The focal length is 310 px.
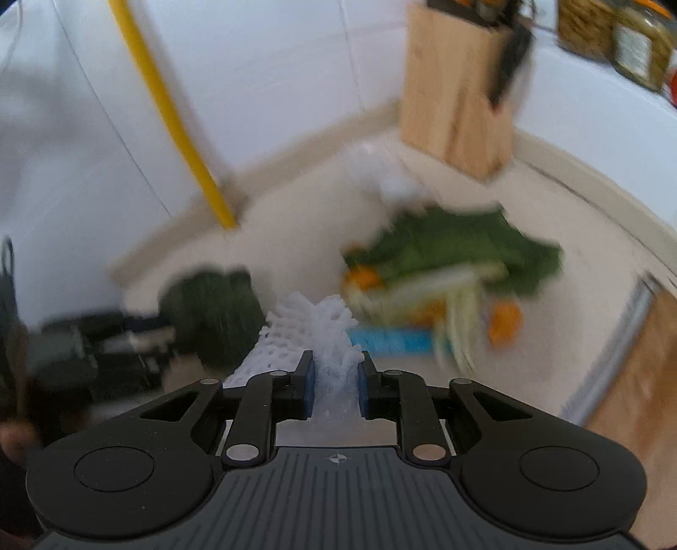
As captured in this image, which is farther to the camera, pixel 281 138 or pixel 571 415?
pixel 281 138

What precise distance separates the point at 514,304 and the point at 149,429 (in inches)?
9.97

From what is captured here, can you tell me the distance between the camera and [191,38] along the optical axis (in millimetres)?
239

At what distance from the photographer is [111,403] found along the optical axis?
0.459ft

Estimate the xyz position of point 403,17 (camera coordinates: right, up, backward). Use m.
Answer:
(0.098, 0.402, -0.339)

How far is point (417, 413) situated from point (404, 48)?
0.511 meters

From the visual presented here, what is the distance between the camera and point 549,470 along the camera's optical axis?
44 mm

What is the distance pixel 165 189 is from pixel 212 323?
0.732 ft

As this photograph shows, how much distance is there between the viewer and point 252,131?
14.32 inches

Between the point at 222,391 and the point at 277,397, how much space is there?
0.017 meters

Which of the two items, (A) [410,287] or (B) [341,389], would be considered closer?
(B) [341,389]

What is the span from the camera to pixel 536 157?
1.084ft

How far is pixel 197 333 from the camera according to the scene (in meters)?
0.226

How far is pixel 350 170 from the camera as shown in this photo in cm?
36.6

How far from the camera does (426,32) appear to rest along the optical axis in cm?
25.0

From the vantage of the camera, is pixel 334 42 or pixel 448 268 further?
pixel 334 42

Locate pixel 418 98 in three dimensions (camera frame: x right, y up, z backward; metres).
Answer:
(0.099, 0.233, -0.336)

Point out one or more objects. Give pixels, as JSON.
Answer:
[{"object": "white foam net", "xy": [311, 334]}]
